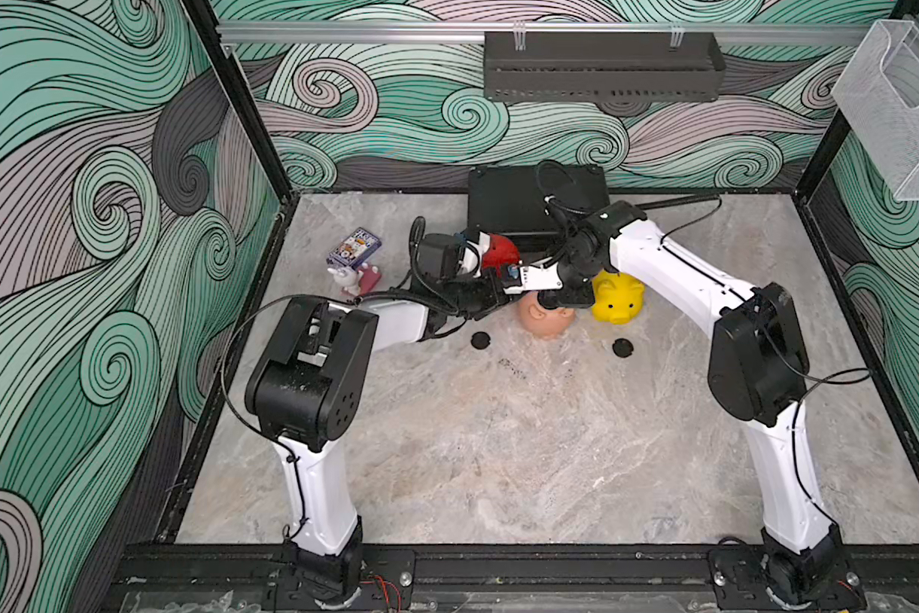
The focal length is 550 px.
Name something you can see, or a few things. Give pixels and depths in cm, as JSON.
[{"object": "clear plastic holder", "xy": [896, 97], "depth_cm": 84.1}, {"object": "card box", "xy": [354, 251], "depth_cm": 110.5}]
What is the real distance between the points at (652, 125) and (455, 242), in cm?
56.2
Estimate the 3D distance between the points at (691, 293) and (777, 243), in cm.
66.4
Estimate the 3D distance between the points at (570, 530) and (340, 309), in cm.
48.8
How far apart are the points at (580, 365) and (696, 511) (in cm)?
28.4
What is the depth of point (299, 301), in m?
0.562
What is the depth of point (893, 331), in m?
0.998
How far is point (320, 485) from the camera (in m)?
0.570
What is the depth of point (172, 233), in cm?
88.9
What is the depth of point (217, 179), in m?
1.015
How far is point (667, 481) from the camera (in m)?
0.839
